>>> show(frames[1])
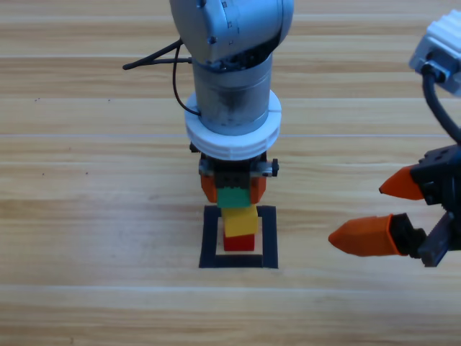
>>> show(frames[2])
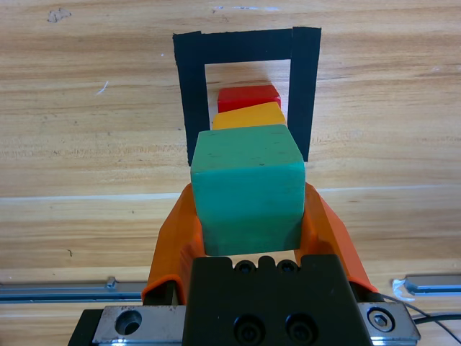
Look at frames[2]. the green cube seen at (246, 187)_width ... 43 mm.
